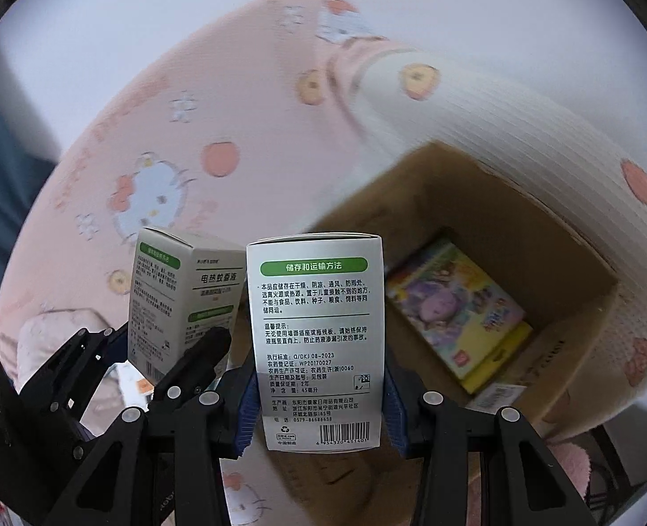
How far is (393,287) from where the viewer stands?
0.37 meters

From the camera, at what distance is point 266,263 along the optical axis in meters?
0.10

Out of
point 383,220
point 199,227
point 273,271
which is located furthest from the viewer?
point 199,227

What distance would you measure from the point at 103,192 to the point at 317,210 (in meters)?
0.42

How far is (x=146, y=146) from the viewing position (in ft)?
1.21

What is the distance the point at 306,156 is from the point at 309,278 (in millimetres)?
395

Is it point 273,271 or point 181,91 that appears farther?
point 181,91

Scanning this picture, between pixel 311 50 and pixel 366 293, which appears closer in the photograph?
pixel 366 293

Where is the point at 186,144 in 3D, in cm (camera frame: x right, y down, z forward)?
(-23.1, -20.4, 38.9)

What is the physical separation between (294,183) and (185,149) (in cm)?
20.5

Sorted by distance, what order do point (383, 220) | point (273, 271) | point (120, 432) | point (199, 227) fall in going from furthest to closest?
point (199, 227) > point (383, 220) > point (273, 271) > point (120, 432)

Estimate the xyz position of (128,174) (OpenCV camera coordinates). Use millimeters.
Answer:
(-349, -165, 381)

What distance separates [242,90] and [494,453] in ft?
1.62

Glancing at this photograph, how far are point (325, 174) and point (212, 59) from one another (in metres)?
0.29

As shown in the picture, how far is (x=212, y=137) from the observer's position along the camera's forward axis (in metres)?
0.40

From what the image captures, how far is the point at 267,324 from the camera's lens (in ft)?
0.32

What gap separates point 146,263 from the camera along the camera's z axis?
4.88 inches

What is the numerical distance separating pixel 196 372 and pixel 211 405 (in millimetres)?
58

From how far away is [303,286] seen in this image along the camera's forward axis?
0.10 m

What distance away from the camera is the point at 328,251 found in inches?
3.78

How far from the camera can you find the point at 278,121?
40.7 centimetres

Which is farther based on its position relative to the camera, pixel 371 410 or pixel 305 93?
pixel 305 93

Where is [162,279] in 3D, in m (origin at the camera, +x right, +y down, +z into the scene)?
(-0.082, 0.008, 0.122)
